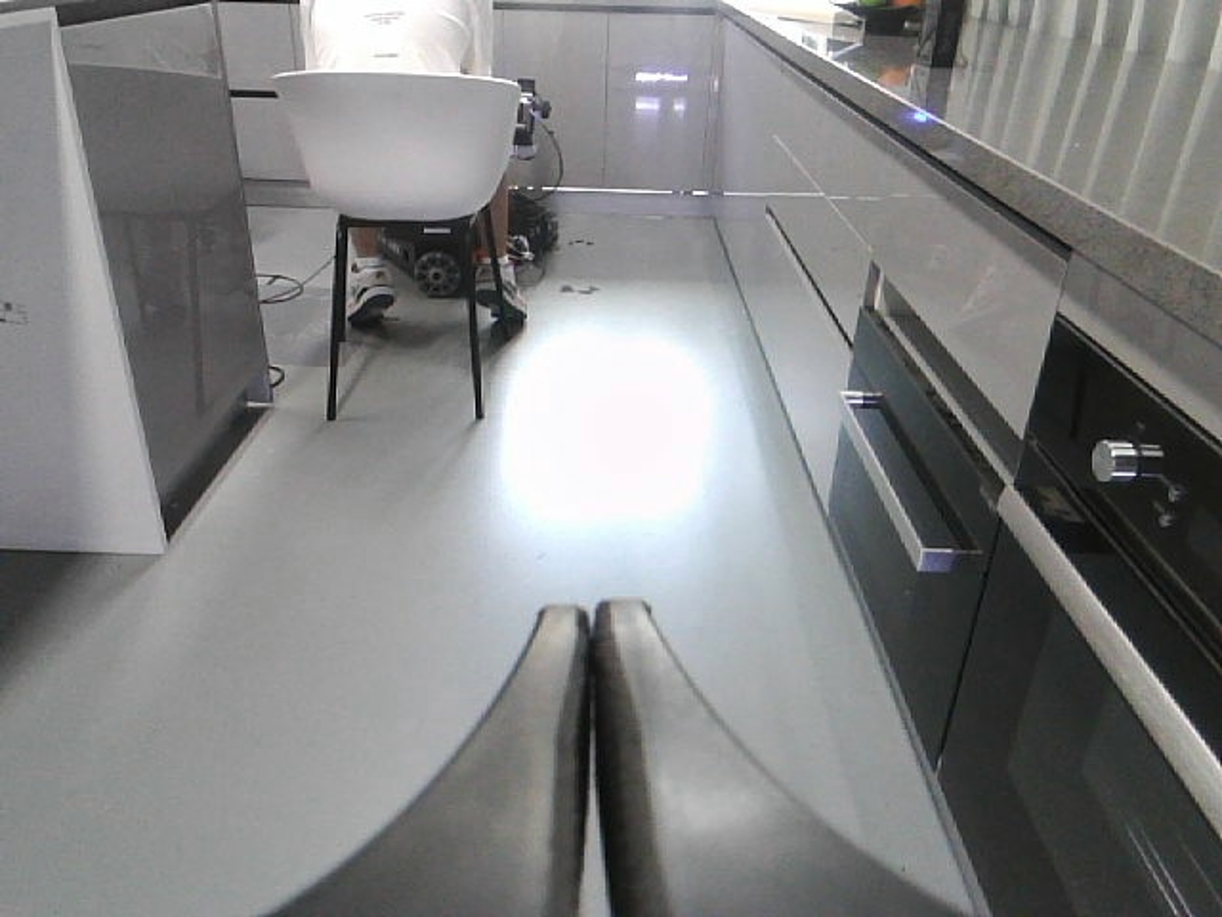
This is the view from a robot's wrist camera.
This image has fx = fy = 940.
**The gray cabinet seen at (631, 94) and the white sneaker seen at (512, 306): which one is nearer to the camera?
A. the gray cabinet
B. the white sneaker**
B

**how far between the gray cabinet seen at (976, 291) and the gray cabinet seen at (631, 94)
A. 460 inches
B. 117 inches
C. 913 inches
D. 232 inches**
B

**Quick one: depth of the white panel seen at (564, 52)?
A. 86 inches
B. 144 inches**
B

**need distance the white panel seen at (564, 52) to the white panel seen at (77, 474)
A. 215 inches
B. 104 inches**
B

